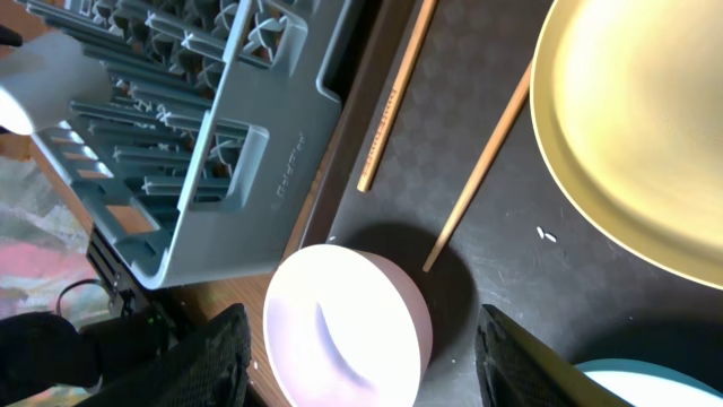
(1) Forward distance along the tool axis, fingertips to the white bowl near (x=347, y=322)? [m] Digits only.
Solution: 0.138
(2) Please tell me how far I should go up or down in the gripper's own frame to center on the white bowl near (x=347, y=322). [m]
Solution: 0.123 down
